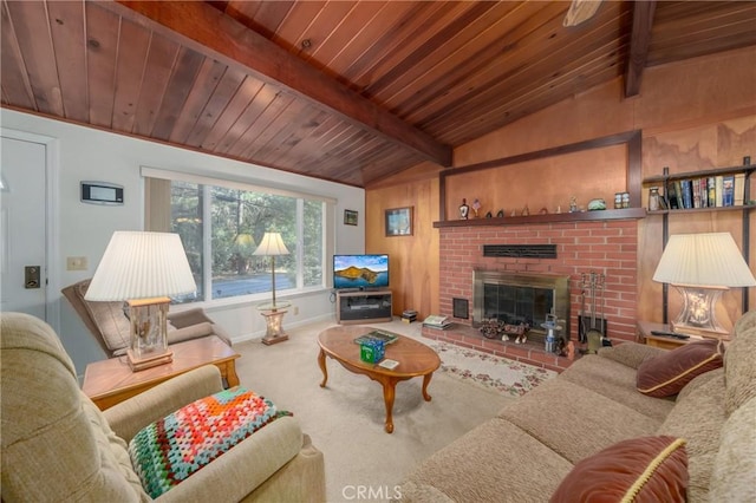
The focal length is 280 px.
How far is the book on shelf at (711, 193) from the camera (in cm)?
222.9
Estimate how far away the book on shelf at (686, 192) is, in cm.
231.8
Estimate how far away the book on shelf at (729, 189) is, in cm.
217.2
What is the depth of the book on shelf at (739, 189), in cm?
215.0
